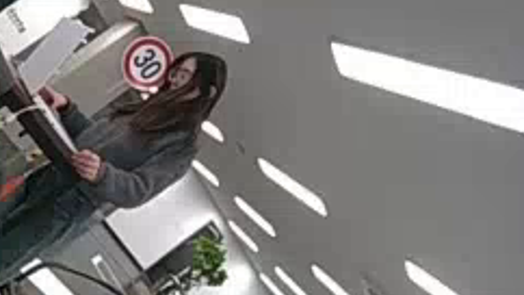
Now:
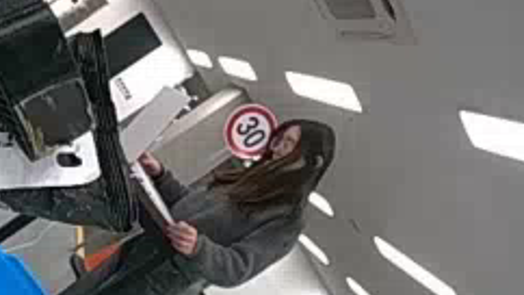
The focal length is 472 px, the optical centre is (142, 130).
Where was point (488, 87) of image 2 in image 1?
[354, 21]
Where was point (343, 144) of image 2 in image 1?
[233, 73]
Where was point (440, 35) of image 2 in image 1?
out of view
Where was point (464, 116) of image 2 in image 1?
[334, 46]
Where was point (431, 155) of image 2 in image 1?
[307, 82]
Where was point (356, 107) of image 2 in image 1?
[244, 38]
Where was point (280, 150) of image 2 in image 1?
[177, 81]
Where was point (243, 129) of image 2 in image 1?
[140, 61]
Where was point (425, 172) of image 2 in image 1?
[302, 98]
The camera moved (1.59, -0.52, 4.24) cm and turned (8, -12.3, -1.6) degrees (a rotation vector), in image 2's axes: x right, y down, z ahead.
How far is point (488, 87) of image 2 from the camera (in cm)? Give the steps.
Match in image 1: (354, 21)
Lens distortion: small
With the camera's turn undone = (354, 21) rotated by (-8, 12.3, 1.6) degrees = (487, 87)
Disparity in x = 487 - 488 = -1 px, too small to triangulate
Depth: about 259.6 cm
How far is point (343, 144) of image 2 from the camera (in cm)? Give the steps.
Match in image 1: (233, 73)
Lens distortion: small
With the camera's turn undone = (233, 73) rotated by (-8, 12.3, 1.6) degrees = (344, 142)
Disparity in y = 142 - 144 = -2 px, too small to triangulate
Depth: about 461.9 cm
